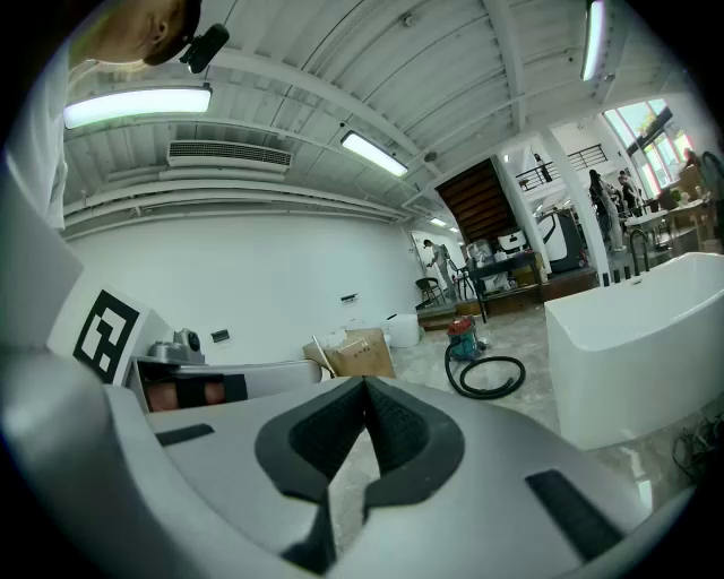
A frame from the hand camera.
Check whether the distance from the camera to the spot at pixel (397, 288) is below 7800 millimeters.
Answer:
yep
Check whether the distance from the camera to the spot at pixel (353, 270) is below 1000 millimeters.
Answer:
nope
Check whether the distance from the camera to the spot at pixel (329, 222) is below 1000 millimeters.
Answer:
nope
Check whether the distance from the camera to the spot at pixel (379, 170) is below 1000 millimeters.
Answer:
nope
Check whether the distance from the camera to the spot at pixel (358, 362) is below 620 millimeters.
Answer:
nope
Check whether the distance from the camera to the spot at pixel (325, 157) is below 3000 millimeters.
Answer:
yep
